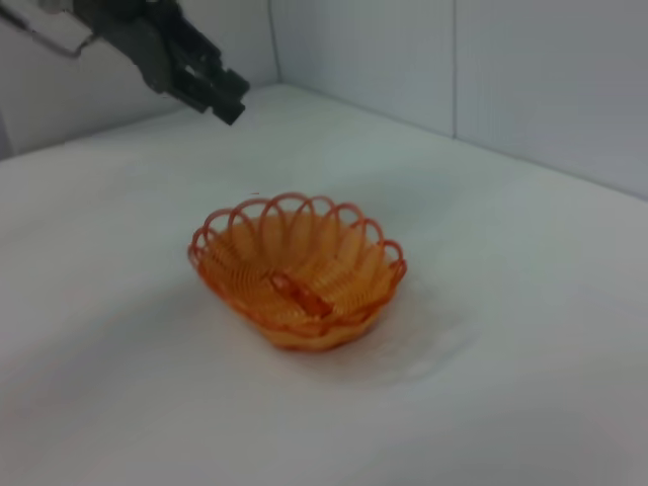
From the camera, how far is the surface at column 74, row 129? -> Looking through the camera, the surface at column 74, row 129 is about 86.0 centimetres away.
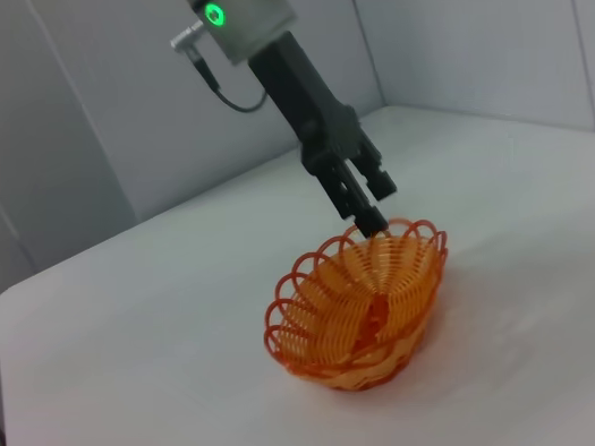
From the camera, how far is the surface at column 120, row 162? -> Looking through the camera, the surface at column 120, row 162 is about 91.4 centimetres away.
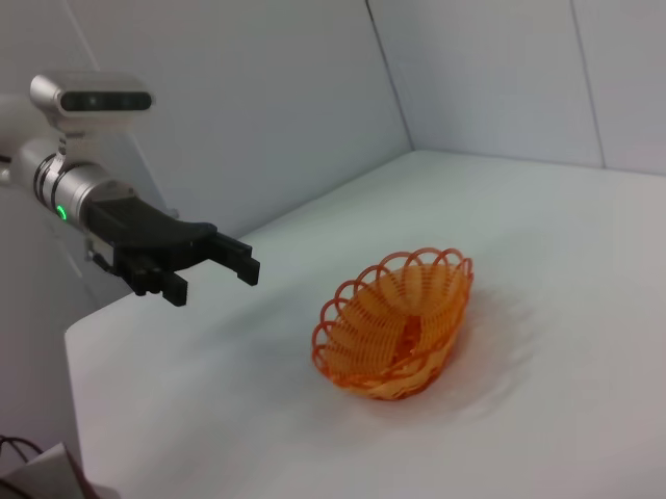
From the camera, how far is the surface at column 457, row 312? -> Looking through the camera, the surface at column 457, row 312 is about 48.1 centimetres away.
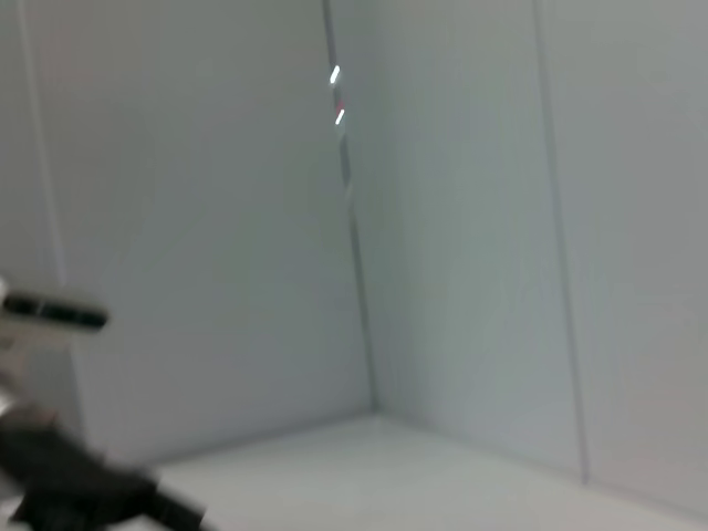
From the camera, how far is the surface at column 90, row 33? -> Looking through the camera, the surface at column 90, row 33 is about 83.9 centimetres away.
